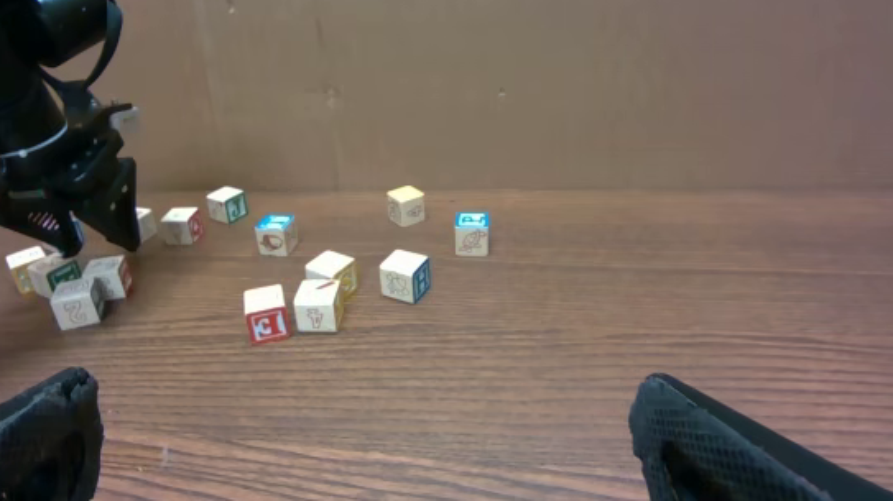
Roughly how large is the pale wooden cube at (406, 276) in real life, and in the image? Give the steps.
Actual size ≈ 4.1 cm
Endpoints: (380, 276), (430, 276)
Size in pixels = 430 - 380 = 50 px
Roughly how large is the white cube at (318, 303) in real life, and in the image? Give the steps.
Actual size ≈ 3.9 cm
Endpoints: (318, 280), (318, 330)
Size in pixels = 330 - 280 = 50 px
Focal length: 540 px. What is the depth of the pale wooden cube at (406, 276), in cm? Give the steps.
Distance = focal length × actual size / size in pixels = 540 × 4.1 / 50 = 44.3 cm
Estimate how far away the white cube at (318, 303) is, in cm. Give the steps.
Distance = focal length × actual size / size in pixels = 540 × 3.9 / 50 = 42.1 cm
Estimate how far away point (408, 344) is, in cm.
39.0
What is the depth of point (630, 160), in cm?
57.4
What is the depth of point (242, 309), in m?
0.445
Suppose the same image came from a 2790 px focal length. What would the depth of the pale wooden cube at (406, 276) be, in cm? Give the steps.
Distance = focal length × actual size / size in pixels = 2790 × 4.1 / 50 = 228.8 cm
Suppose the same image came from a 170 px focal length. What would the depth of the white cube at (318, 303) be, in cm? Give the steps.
Distance = focal length × actual size / size in pixels = 170 × 3.9 / 50 = 13.3 cm
